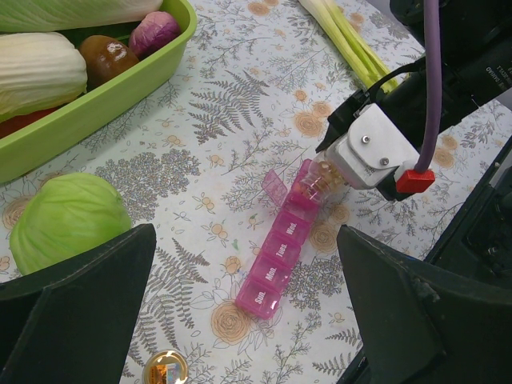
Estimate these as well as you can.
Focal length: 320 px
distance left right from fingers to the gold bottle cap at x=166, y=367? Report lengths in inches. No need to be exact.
3 inches left, approximately.
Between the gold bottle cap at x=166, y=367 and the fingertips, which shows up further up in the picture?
In the picture, the fingertips appear further up.
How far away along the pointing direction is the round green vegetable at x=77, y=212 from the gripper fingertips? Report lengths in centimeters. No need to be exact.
Estimated 6 centimeters.
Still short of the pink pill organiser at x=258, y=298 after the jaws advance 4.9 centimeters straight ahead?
No
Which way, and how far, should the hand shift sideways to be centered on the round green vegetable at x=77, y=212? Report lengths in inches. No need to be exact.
Roughly 5 inches left.
